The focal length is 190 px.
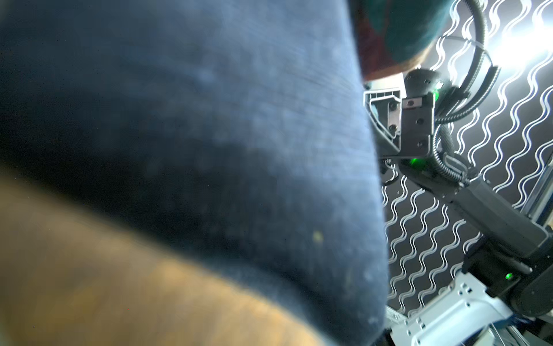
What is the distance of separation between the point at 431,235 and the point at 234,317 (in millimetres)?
741

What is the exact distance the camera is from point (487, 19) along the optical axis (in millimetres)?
469

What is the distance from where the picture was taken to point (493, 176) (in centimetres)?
51.1

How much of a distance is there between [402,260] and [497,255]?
334 millimetres

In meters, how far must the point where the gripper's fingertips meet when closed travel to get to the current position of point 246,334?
0.05

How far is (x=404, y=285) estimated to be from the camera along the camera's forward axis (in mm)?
626

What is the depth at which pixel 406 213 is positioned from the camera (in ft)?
1.95

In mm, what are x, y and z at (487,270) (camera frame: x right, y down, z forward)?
(367, 172, 330)

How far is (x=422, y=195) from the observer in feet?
1.88

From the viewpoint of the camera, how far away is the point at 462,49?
19.46 inches

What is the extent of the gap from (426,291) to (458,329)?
312 millimetres

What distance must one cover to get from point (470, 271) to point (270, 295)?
0.49 meters

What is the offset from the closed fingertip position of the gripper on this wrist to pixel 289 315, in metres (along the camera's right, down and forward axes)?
(0.004, -0.013, -0.045)

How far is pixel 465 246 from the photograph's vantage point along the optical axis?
0.55 m

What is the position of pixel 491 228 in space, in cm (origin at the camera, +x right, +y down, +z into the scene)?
(32.9, 9.1, 28.9)

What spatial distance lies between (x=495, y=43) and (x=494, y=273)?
49.8 centimetres

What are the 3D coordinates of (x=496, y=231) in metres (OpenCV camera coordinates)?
(0.334, 0.095, 0.288)

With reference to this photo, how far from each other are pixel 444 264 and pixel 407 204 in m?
0.20

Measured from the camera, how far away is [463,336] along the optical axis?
0.34 metres

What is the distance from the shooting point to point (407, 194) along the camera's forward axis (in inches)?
23.06
